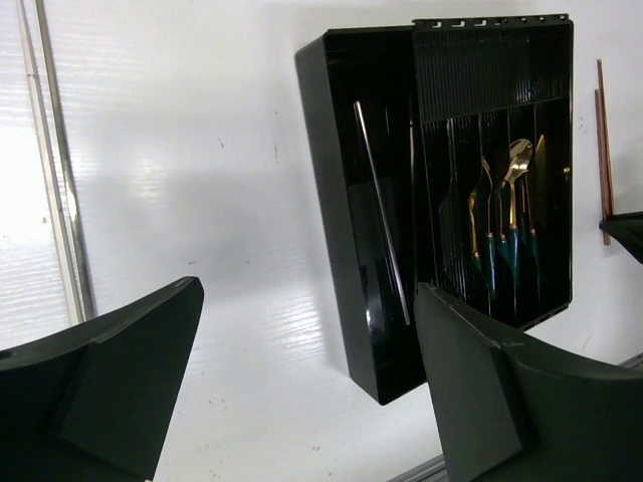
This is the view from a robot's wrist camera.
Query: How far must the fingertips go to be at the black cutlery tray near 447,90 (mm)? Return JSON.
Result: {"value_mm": 280}
